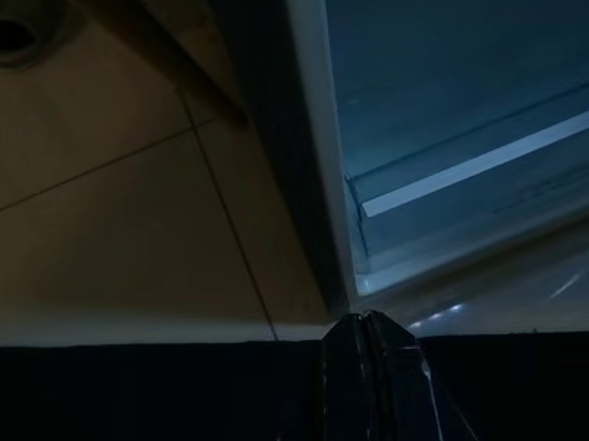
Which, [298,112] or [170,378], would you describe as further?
[170,378]

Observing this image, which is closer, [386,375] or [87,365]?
[386,375]

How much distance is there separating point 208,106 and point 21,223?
308 millimetres

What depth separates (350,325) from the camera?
0.304ft

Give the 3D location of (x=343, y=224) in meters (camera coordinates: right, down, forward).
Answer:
(0.035, 0.004, 0.417)

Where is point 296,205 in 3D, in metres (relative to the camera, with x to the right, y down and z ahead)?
(0.002, -0.008, 0.364)

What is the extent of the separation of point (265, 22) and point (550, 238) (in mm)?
560

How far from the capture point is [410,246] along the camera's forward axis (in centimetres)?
59.4

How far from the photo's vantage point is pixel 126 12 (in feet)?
1.816

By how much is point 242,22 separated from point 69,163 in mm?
688

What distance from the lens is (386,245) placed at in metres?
0.580

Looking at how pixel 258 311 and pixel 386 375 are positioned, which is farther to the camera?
pixel 258 311

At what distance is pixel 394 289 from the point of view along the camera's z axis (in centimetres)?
62.7

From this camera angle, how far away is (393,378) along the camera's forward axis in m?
0.077

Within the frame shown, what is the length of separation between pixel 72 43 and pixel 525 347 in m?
0.744

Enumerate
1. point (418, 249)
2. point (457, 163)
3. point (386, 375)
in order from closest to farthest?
1. point (386, 375)
2. point (457, 163)
3. point (418, 249)

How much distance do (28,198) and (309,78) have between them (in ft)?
2.273

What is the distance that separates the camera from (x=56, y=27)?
34.98 inches

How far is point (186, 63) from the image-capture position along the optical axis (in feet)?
2.162

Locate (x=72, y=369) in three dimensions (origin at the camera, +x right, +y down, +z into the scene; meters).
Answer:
(-0.269, 0.182, 0.721)

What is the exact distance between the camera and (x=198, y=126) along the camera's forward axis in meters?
0.812

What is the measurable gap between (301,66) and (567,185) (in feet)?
1.457

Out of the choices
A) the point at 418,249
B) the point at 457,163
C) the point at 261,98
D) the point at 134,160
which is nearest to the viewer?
the point at 261,98
